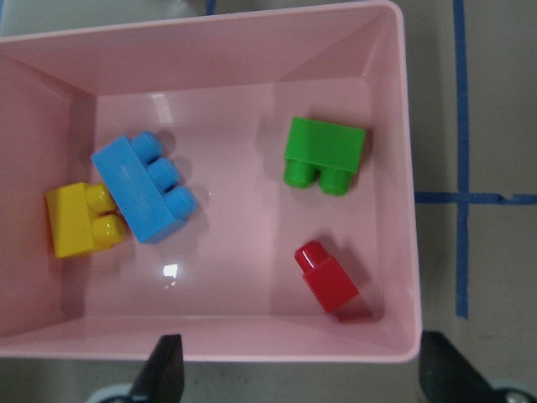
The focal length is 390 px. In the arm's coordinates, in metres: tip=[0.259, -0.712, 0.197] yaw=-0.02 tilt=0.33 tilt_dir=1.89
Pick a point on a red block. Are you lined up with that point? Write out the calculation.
Red block: at (331, 285)
Spot straight below the gripper: (310, 307)
Gap right in the image ≈ 0.019 m
Gap up in the image ≈ 0.019 m
Image right, in the arm's axes = (cos(yaw), sin(yaw)) = (cos(-0.02), sin(-0.02)) = (1.000, -0.020)
Image up, in the arm's axes = (-sin(yaw), cos(yaw)) = (0.020, 1.000)
Move = gap right × image right + gap up × image up = 0.019 × (1.000, -0.020) + 0.019 × (0.020, 1.000) = (0.019, 0.019) m
Target = tip + move = (0.259, -0.712) + (0.019, 0.019) = (0.278, -0.693) m
Length of the move = √(0.019² + 0.019²) = 0.027 m
Lined up (within 0.02 m)? 0.027 ≥ 0.02, so no
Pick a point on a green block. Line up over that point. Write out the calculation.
Green block: at (323, 147)
Spot straight below the gripper: (310, 307)
Gap right in the image ≈ 0.017 m
Gap up in the image ≈ 0.134 m
Image right, in the arm's axes = (cos(yaw), sin(yaw)) = (cos(-0.02), sin(-0.02)) = (1.000, -0.020)
Image up, in the arm's axes = (-sin(yaw), cos(yaw)) = (0.020, 1.000)
Move = gap right × image right + gap up × image up = 0.017 × (1.000, -0.020) + 0.134 × (0.020, 1.000) = (0.020, 0.134) m
Target = tip + move = (0.259, -0.712) + (0.020, 0.134) = (0.279, -0.578) m
Length of the move = √(0.020² + 0.134²) = 0.135 m
Lined up before the move (within 0.02 m)? 0.135 ≥ 0.02, so no
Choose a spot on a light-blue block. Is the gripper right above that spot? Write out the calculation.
Light-blue block: at (140, 180)
Spot straight below the gripper: (310, 307)
Gap right in the image ≈ -0.145 m
Gap up in the image ≈ 0.114 m
Image right, in the arm's axes = (cos(yaw), sin(yaw)) = (cos(-0.02), sin(-0.02)) = (1.000, -0.020)
Image up, in the arm's axes = (-sin(yaw), cos(yaw)) = (0.020, 1.000)
Move = gap right × image right + gap up × image up = -0.145 × (1.000, -0.020) + 0.114 × (0.020, 1.000) = (-0.143, 0.117) m
Target = tip + move = (0.259, -0.712) + (-0.143, 0.117) = (0.116, -0.595) m
Length of the move = √((-0.143)² + 0.117²) = 0.185 m
Lined up (within 0.02 m)? 0.185 ≥ 0.02, so no
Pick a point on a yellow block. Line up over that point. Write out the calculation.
Yellow block: at (82, 227)
Spot straight below the gripper: (310, 307)
Gap right in the image ≈ -0.201 m
Gap up in the image ≈ 0.074 m
Image right, in the arm's axes = (cos(yaw), sin(yaw)) = (cos(-0.02), sin(-0.02)) = (1.000, -0.020)
Image up, in the arm's axes = (-sin(yaw), cos(yaw)) = (0.020, 1.000)
Move = gap right × image right + gap up × image up = -0.201 × (1.000, -0.020) + 0.074 × (0.020, 1.000) = (-0.200, 0.078) m
Target = tip + move = (0.259, -0.712) + (-0.200, 0.078) = (0.059, -0.634) m
Length of the move = √((-0.200)² + 0.078²) = 0.215 m
Lined up before the move (within 0.02 m)? 0.215 ≥ 0.02, so no
